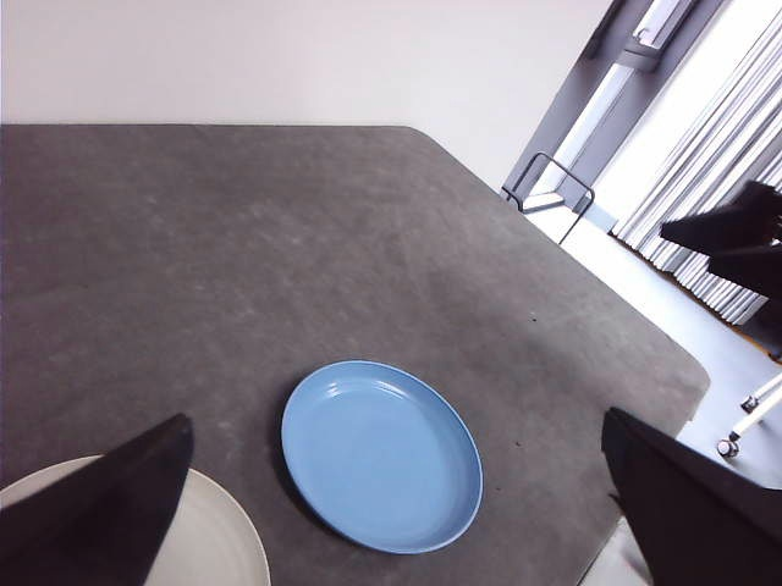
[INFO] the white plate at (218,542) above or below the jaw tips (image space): below
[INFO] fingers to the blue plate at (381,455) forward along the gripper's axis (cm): 33.4
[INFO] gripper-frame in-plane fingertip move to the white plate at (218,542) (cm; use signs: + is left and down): +13.6, +24.6
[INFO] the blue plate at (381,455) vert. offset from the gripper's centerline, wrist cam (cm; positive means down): +25.8
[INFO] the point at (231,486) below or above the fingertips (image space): below
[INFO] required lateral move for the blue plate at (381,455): left
